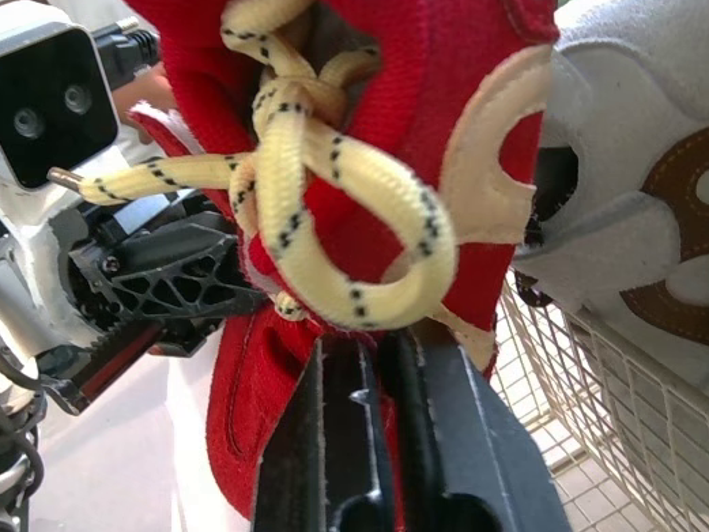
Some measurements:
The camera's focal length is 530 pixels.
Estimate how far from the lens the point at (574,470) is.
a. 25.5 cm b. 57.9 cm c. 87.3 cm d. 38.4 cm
a
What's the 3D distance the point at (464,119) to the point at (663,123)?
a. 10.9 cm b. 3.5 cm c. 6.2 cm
c
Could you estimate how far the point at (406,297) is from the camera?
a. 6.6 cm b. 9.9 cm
a
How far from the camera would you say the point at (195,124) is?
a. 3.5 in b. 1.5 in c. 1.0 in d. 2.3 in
a
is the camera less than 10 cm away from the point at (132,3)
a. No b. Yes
b
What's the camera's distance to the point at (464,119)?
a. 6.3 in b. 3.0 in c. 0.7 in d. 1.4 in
b
